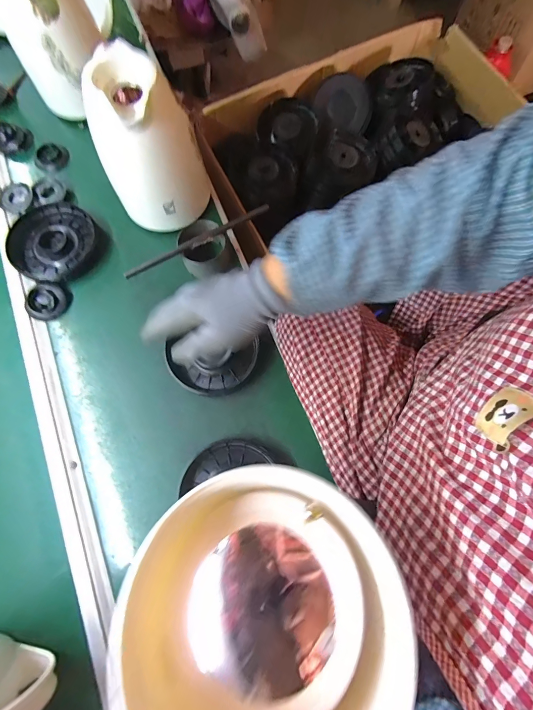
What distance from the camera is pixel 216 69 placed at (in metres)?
1.440

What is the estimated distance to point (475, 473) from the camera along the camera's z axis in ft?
0.732

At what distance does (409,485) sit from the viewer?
0.867 feet

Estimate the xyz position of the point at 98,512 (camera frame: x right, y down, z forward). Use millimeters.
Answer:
(-225, 211, 433)

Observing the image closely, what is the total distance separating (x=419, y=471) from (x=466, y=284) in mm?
164

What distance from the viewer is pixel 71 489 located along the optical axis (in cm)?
44.2

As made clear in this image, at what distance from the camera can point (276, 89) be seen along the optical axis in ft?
2.424

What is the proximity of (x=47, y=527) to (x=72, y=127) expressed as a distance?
0.687 metres

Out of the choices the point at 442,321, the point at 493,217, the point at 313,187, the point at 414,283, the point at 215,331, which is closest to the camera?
the point at 493,217

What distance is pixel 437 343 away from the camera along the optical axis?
1.371 feet

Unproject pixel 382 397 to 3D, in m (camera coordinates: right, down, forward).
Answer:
(0.141, 0.052, 0.394)

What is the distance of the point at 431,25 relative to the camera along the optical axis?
79.1 centimetres

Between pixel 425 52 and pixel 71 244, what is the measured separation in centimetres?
100.8

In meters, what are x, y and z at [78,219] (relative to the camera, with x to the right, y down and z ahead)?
(-0.316, -0.228, 0.544)

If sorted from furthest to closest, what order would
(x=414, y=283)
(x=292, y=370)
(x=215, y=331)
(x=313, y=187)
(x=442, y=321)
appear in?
(x=313, y=187) → (x=442, y=321) → (x=292, y=370) → (x=215, y=331) → (x=414, y=283)

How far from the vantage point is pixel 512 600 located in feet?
0.552

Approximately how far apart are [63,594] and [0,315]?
45.6 centimetres

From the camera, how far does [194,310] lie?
316 mm

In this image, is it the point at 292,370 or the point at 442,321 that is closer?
the point at 292,370

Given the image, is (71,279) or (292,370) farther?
(71,279)

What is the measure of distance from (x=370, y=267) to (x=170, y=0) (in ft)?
3.923

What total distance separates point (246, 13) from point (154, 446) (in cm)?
123.2

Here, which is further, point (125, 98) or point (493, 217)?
point (125, 98)
